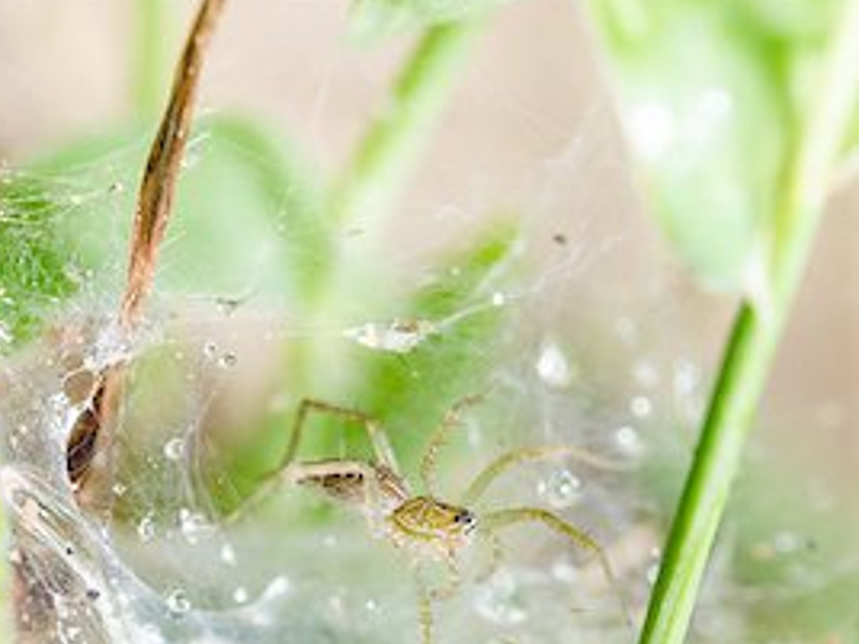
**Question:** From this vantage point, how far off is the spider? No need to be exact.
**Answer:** ~29cm

